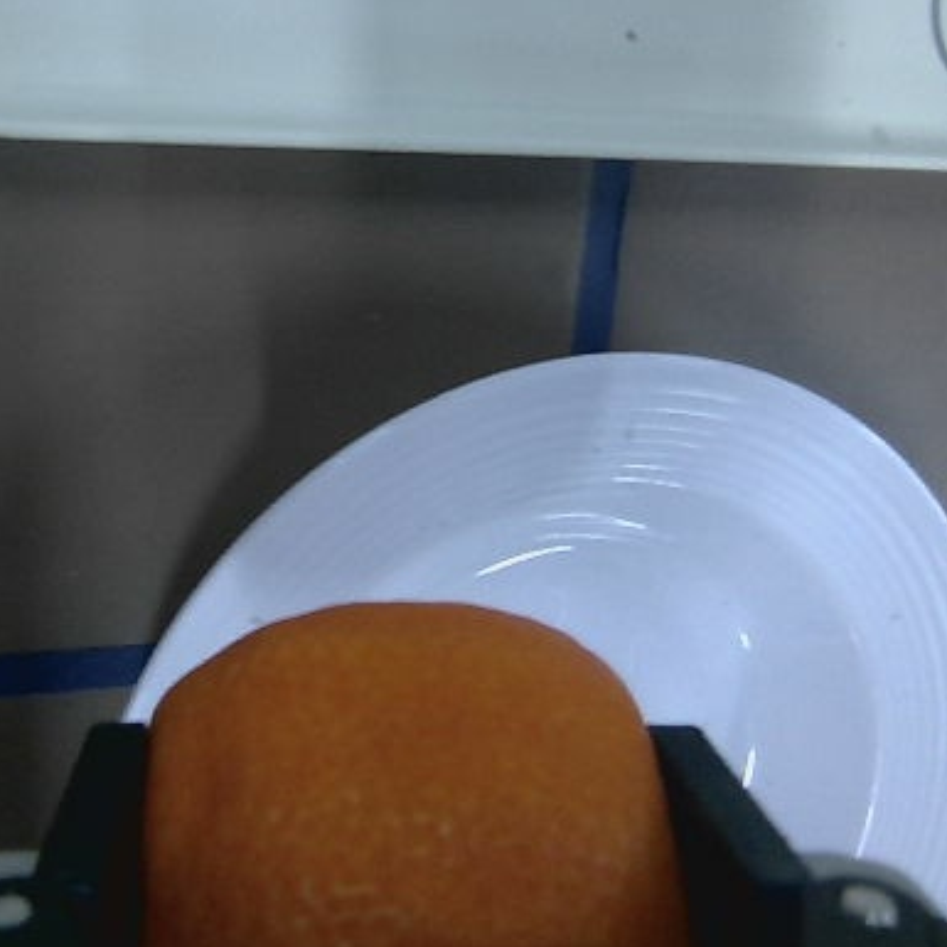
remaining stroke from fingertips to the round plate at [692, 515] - 86 mm
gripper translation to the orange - 2 mm to the right, 8 mm up, 16 mm back
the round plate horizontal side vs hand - Right
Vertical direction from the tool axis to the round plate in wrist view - Up
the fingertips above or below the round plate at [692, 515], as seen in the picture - Below
